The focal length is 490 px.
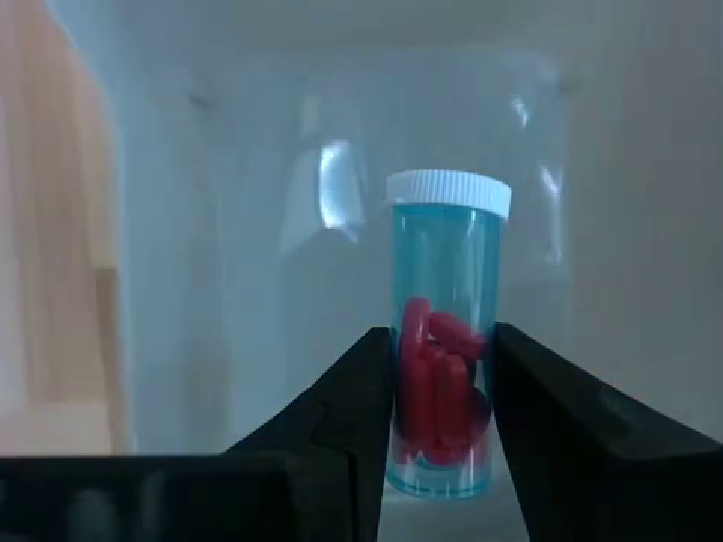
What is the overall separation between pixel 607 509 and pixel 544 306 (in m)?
0.12

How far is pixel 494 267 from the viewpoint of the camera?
0.10 m

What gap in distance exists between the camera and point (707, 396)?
0.532 ft

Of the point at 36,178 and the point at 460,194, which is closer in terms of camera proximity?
the point at 460,194

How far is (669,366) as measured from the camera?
0.536 feet

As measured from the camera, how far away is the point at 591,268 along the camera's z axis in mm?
165

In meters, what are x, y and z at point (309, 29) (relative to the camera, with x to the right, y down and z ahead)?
(-0.018, -0.084, 0.172)

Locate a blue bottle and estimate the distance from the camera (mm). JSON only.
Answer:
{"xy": [442, 362], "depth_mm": 88}

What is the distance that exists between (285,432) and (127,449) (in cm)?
14.6

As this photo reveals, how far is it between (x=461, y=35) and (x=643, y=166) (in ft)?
0.26

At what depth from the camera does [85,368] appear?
0.594 feet

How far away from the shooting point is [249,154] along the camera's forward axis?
0.569ft

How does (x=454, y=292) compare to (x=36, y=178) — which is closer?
(x=454, y=292)

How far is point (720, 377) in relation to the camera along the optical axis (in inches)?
6.37

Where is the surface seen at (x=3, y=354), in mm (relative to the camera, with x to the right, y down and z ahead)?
(-126, 30, 183)

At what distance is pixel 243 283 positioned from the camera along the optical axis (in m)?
0.17

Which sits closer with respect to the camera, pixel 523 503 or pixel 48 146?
pixel 523 503

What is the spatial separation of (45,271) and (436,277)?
6.09 inches
